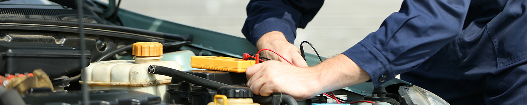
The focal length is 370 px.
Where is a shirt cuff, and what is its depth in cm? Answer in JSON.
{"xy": [371, 62], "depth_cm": 68.5}
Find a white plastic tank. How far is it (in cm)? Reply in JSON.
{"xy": [132, 72], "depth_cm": 73.1}
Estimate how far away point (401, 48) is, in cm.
67.8
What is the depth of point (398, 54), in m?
0.682
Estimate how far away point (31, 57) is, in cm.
56.6
